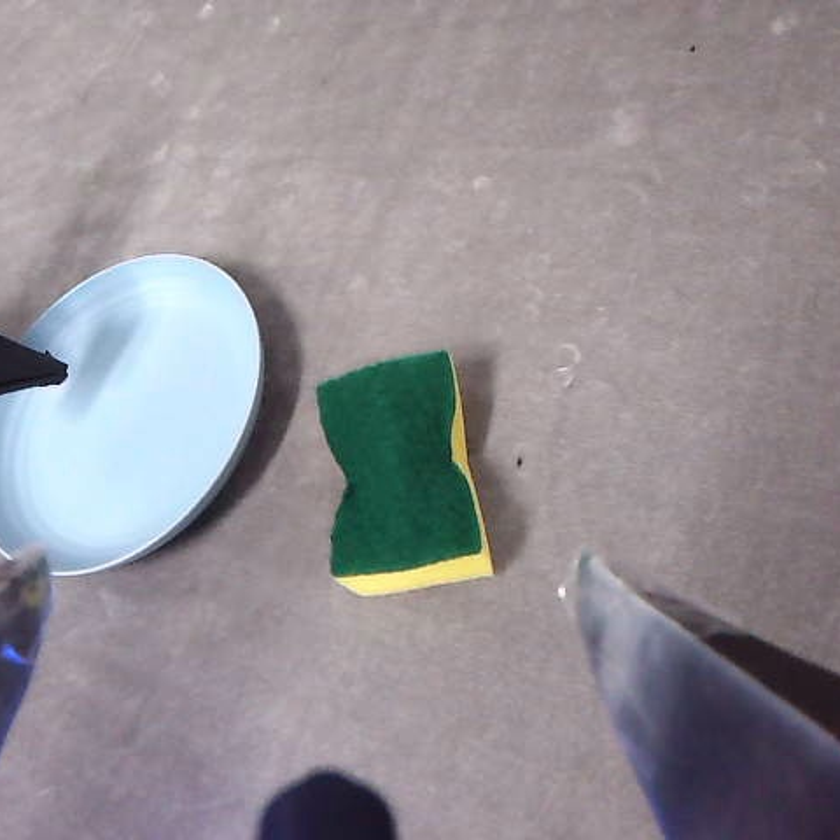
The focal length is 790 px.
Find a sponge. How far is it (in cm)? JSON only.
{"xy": [403, 468], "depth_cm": 34.6}
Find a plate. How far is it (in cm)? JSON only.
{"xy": [119, 420], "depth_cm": 47.3}
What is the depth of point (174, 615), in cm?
40.7
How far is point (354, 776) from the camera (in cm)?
33.2
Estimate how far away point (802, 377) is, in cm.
31.9
